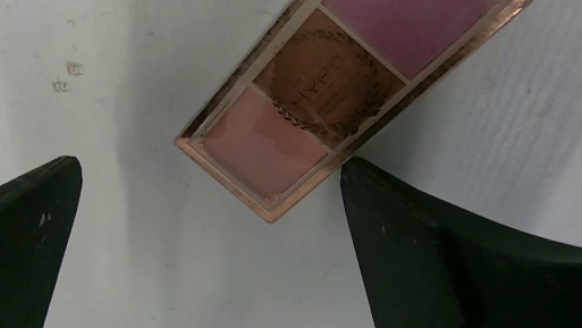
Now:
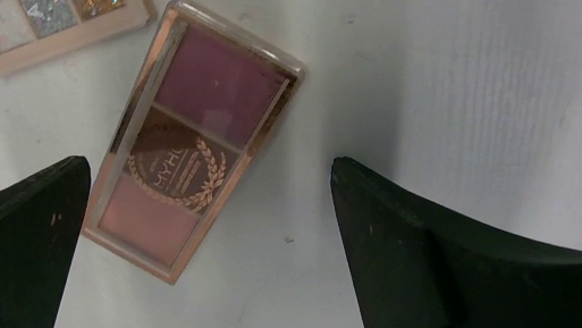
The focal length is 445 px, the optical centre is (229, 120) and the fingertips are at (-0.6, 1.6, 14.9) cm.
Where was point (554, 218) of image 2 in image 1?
out of view
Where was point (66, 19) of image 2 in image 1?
out of view
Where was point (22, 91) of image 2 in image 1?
out of view
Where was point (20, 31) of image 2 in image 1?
out of view
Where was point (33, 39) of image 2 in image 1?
out of view
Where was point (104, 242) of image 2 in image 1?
[205, 163]
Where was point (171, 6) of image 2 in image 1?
out of view
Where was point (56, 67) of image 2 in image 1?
out of view
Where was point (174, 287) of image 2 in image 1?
[271, 227]
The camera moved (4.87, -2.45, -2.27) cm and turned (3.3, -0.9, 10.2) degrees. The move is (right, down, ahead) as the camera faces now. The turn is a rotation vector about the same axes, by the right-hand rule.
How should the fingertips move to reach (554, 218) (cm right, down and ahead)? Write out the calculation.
Same point in image 1: out of view, so can't triangulate
Depth by eye: about 14.1 cm
Right of the camera: about 10.5 cm
Down from the camera: about 3.2 cm
From the fingertips = (right, down, depth) - fingertips = (10.5, 3.2, 14.1) - (-0.6, 1.6, 14.9) = (11.1, 1.6, -0.8) cm
Would closing now pinch that exact spot? no
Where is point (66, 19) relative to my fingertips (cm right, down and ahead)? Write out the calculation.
Same point in image 1: out of view, so can't triangulate
Depth by eye: about 14.7 cm
Right of the camera = (x - centre x) * depth / focal length = (66 - 229) * 14.7 / 445 = -5.4 cm
Down from the camera = (y - centre y) * depth / focal length = (19 - 120) * 14.7 / 445 = -3.3 cm
From the fingertips = (right, down, depth) - fingertips = (-5.4, -3.3, 14.7) - (-0.6, 1.6, 14.9) = (-4.8, -4.9, -0.2) cm
Would closing now pinch that exact spot? no
